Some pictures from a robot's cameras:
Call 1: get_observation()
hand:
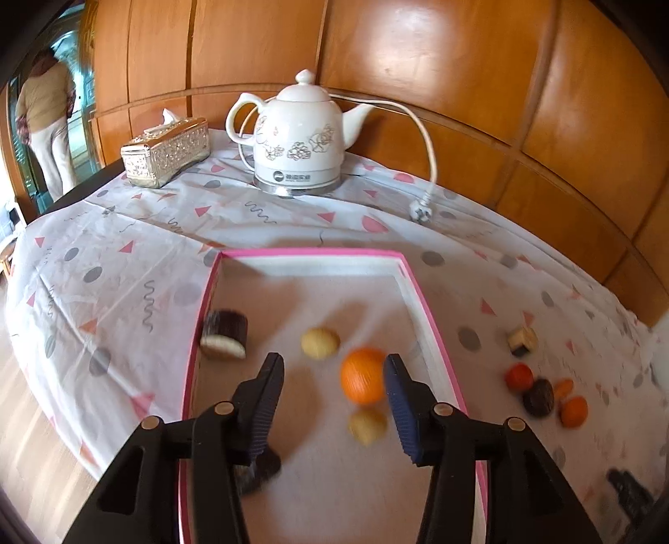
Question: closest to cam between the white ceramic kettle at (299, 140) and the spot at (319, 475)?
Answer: spot at (319, 475)

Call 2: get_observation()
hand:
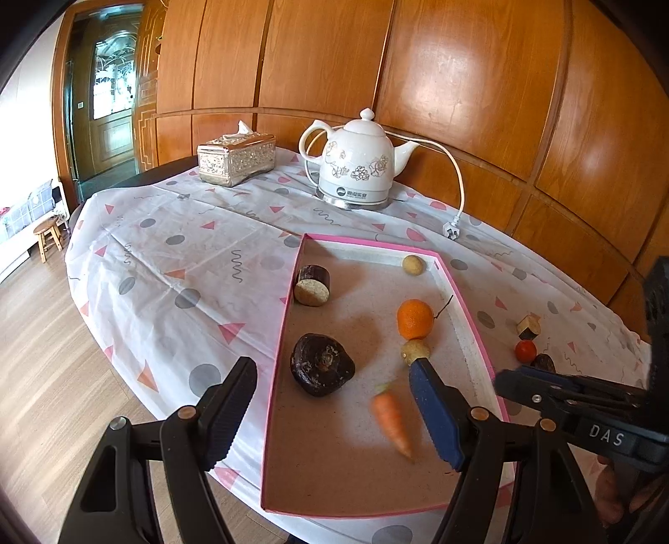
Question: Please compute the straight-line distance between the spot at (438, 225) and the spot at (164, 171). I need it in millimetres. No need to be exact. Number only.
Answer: 733

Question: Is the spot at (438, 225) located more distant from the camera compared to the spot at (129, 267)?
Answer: Yes

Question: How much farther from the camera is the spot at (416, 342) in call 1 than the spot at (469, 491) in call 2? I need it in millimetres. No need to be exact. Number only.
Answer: 175

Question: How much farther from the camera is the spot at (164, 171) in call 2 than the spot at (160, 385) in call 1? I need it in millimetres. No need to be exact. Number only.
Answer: 406

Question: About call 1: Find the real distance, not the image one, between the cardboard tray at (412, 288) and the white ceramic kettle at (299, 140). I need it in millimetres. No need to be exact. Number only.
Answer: 247

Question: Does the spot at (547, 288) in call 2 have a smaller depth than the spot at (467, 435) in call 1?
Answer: No

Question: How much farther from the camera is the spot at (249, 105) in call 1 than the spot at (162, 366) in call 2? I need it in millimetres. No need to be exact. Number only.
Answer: 232

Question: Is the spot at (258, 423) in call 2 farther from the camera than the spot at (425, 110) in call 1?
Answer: No

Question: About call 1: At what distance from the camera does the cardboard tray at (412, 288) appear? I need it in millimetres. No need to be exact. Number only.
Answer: 231

